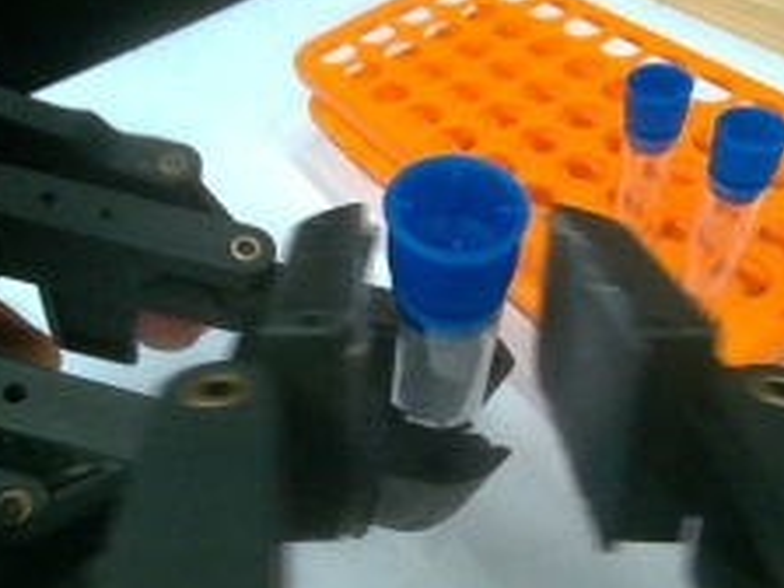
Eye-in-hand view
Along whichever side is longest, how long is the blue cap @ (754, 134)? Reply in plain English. Around 2.2 centimetres long.
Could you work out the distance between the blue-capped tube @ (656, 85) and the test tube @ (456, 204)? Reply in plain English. Around 12.9 centimetres, point to point.
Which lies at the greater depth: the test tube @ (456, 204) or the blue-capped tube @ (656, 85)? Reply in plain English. The blue-capped tube is the farther one.
